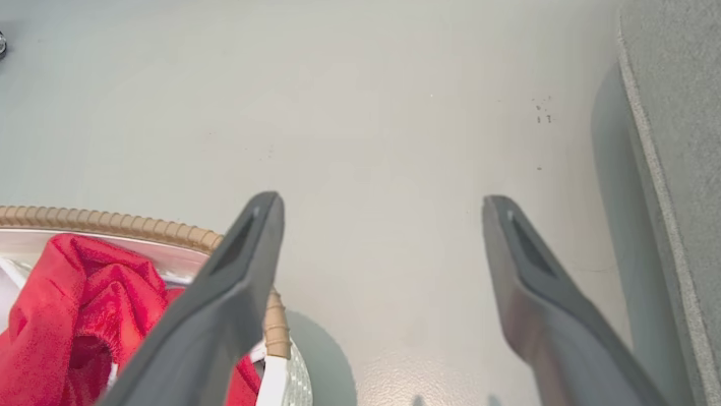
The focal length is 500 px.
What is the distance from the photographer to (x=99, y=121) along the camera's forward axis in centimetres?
49.5

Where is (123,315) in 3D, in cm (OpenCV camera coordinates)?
(-11.6, 5.5, 24.8)

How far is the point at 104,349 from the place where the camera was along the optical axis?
246 millimetres

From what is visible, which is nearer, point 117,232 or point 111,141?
point 117,232

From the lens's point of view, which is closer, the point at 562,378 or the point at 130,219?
the point at 562,378

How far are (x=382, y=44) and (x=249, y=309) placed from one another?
1.440 ft

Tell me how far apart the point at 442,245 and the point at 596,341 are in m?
0.308

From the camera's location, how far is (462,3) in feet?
1.627

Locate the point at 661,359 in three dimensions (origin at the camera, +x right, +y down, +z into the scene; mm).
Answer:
(196, 102, 327)

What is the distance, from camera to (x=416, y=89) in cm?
45.5

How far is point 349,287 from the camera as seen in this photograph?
1.246 ft

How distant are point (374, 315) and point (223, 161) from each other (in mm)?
197

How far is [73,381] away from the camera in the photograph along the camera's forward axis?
0.230m

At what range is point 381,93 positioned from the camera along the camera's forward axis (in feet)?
1.504

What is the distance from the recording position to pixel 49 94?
525mm

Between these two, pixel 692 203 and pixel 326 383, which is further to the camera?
pixel 326 383

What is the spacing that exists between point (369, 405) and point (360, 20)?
1.189 feet

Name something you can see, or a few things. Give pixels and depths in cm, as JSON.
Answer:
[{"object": "clothing", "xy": [58, 352], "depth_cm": 22.1}]
